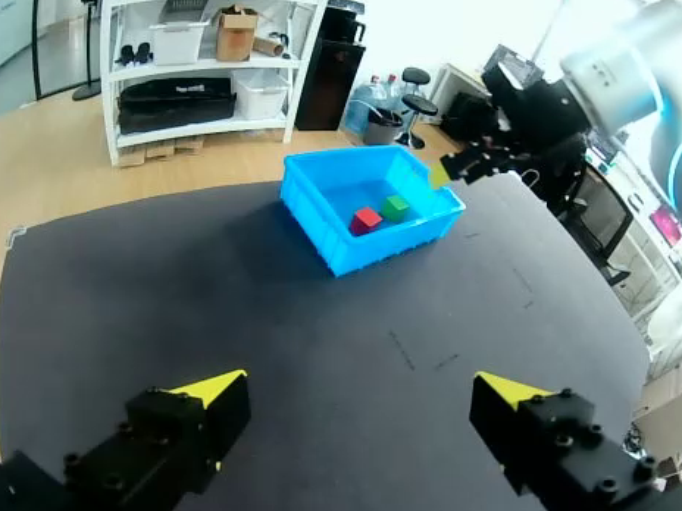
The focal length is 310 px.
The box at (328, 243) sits 368 mm from the camera.
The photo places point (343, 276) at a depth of 384 mm.
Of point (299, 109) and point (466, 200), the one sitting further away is point (299, 109).
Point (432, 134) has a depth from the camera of 2645 mm.
